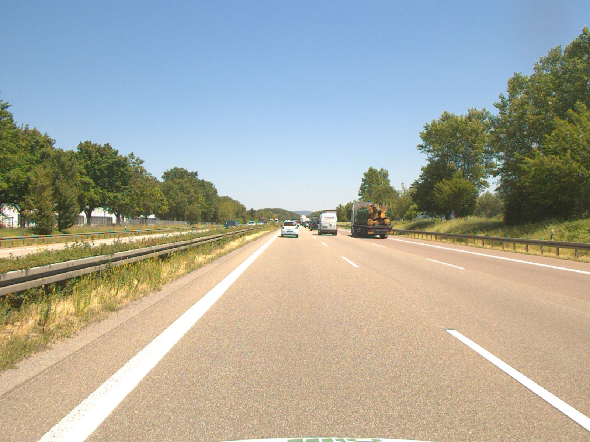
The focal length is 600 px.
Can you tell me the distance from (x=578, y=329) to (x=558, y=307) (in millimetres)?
2461

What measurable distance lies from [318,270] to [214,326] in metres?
10.4

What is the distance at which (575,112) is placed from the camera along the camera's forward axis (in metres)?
46.0

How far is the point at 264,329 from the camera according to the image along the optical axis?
8.52 m

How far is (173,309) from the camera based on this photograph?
10398 mm

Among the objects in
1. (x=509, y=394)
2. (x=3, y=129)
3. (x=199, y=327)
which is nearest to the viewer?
(x=509, y=394)

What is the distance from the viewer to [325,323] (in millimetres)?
8964

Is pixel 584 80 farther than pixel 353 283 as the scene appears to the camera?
Yes

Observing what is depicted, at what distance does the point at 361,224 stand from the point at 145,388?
199ft

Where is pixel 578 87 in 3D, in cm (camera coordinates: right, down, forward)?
(2314, -1038, 4832)

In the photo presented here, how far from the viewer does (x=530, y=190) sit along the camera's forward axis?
47372 mm

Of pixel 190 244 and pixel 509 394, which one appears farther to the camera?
pixel 190 244

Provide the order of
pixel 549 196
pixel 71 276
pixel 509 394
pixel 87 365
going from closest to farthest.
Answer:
pixel 509 394, pixel 87 365, pixel 71 276, pixel 549 196

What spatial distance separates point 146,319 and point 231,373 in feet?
12.4

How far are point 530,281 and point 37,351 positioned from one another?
518 inches

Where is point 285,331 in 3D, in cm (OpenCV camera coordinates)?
(-14, 148, 836)

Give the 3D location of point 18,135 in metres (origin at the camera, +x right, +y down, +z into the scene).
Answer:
(-34.79, -10.27, 75.34)

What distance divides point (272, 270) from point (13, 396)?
1373 cm

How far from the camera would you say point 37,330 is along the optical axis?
293 inches

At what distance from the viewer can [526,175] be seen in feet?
149

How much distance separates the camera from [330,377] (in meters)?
5.92

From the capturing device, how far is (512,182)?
5085 cm

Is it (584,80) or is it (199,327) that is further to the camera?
(584,80)
